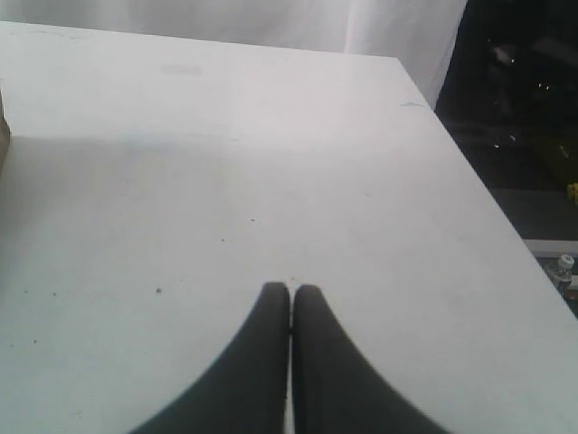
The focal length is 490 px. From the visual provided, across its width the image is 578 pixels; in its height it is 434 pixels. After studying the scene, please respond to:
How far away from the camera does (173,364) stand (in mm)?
297

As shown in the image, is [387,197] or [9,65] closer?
[387,197]

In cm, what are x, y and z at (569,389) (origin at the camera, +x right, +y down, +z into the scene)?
(17.5, 10.7, 31.7)

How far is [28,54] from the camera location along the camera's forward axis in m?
0.601

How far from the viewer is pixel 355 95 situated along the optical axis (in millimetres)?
630

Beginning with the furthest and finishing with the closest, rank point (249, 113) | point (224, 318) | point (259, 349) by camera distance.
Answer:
point (249, 113), point (224, 318), point (259, 349)

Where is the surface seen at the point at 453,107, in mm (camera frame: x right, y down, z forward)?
(781, -520, 2329)

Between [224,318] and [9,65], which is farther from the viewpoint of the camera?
[9,65]

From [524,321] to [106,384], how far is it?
0.280m

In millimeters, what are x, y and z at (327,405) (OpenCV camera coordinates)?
(5, 26, 71)

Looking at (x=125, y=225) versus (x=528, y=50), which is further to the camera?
(x=528, y=50)

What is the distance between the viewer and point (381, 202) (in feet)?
1.479

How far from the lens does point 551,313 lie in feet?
1.209

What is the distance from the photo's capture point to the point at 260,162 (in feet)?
1.566

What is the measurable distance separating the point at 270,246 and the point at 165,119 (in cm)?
21.7

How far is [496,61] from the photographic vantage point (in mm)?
2218

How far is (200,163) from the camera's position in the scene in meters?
0.463

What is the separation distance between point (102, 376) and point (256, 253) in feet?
0.450

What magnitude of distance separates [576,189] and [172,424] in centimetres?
230.5

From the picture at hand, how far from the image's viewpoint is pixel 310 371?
8.1cm

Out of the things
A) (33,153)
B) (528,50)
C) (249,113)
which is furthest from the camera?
(528,50)

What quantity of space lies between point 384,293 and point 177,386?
0.157 meters

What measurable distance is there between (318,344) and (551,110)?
107.23 inches
